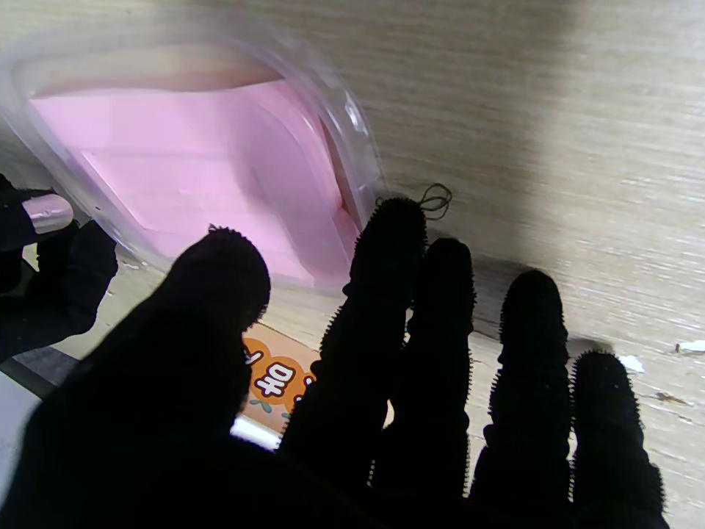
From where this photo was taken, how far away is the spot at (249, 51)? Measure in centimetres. 10.5 cm.
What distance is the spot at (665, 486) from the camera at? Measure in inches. 6.5 in.
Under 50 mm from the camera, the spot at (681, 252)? No.
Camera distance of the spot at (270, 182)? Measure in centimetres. 13.5 cm.
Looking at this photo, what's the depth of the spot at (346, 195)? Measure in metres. 0.125 m.
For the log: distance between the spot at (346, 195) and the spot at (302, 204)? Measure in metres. 0.018 m.
